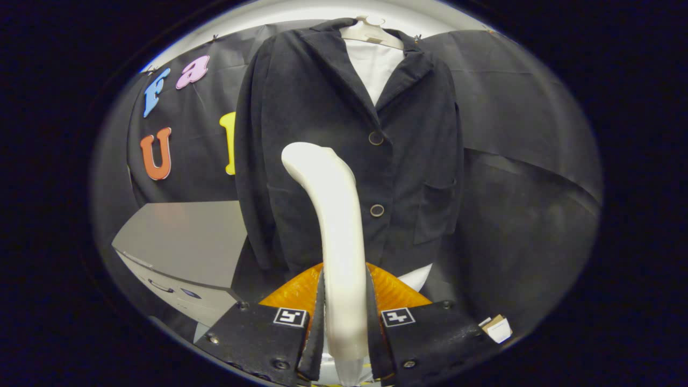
### how far away is point (272, 308) from the camera in this shot
[millimetres] Number only.
59

### Let me know whether point (301, 321) is farther from the camera than 39 millimeters. (Y/N)
Y

### What's the distance to point (426, 309) from the camera position, in millimetres? Number only.
57

